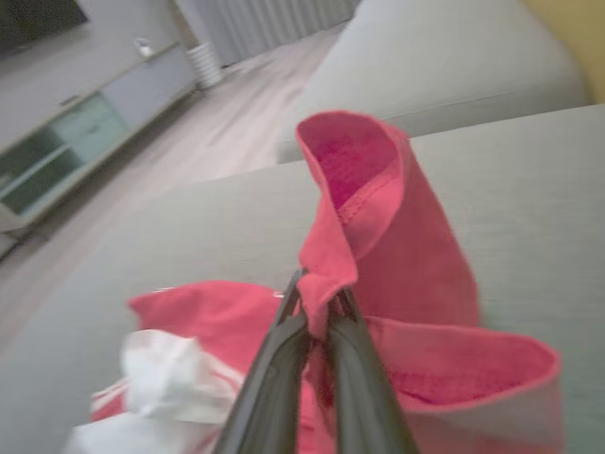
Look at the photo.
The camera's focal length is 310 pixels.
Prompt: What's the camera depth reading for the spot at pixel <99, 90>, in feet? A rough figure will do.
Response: 7 feet

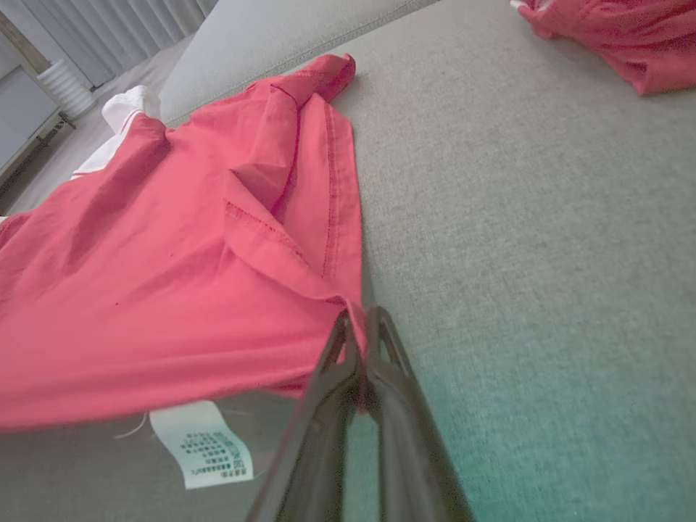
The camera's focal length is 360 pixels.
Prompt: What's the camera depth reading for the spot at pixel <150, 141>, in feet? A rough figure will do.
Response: 1 foot

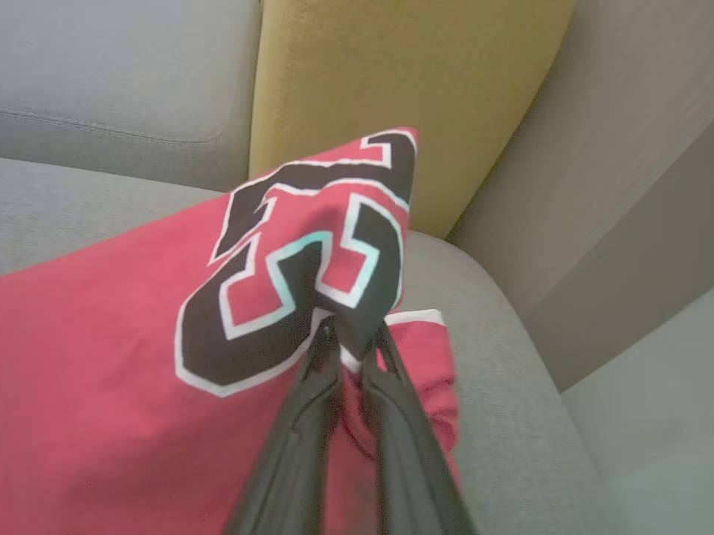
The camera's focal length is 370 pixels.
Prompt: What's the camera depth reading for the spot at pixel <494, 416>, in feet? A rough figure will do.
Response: 1 foot

